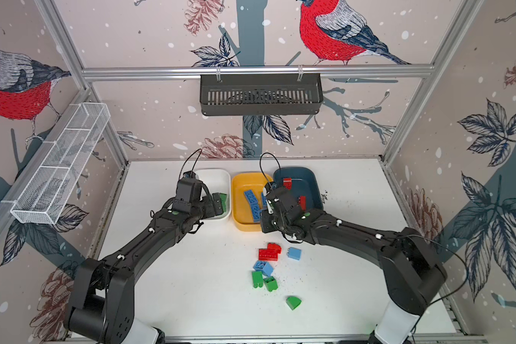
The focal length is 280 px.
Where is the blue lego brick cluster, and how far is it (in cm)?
(265, 267), 87.6 cm
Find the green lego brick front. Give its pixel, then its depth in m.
(257, 277), 0.869 m
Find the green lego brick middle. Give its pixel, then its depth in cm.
(271, 284), 85.8 cm
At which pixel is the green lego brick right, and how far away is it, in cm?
(293, 302), 82.1 cm
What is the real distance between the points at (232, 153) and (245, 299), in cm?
64.2
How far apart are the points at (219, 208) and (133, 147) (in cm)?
62.3
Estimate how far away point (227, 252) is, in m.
0.952
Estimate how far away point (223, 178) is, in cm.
111.2
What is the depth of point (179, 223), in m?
0.623
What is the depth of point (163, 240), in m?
0.572
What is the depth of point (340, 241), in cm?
58.3
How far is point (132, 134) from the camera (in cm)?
118.0
